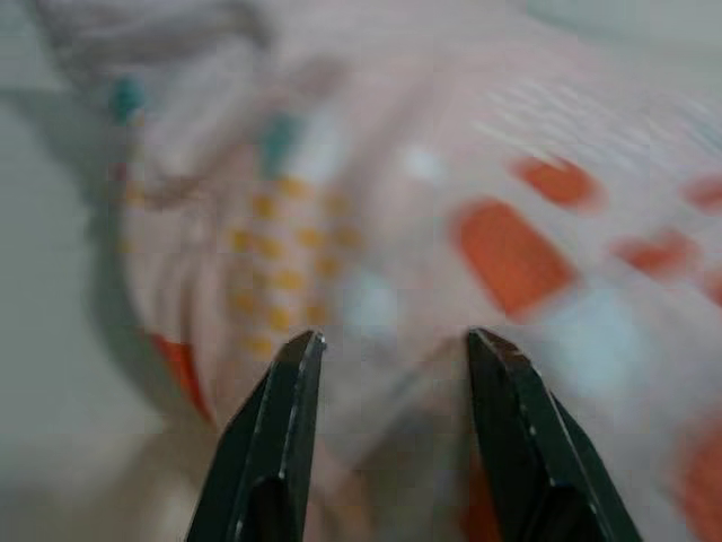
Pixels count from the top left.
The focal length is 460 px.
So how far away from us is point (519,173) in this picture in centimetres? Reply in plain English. 13.6 cm from the camera.
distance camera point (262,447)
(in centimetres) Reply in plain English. Roughly 7.2 cm from the viewpoint.
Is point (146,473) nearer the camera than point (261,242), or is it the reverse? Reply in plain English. Point (261,242) is closer to the camera.
